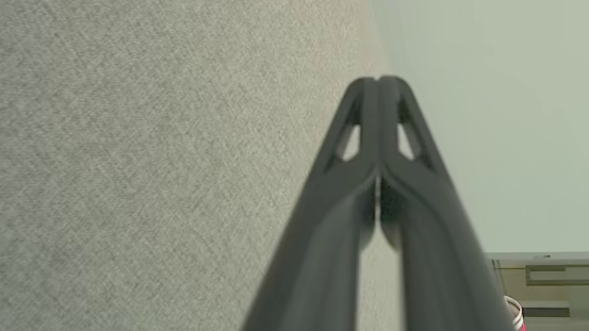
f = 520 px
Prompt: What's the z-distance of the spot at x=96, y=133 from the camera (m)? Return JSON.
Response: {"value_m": 0.176}

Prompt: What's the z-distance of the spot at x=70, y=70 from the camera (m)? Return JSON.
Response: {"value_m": 0.166}

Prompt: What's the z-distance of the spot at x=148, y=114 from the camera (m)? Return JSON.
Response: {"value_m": 0.193}

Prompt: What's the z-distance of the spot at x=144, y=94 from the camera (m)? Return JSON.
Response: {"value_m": 0.191}

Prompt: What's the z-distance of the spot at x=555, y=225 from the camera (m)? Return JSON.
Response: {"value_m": 0.988}

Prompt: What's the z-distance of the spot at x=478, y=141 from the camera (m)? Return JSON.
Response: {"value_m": 0.910}

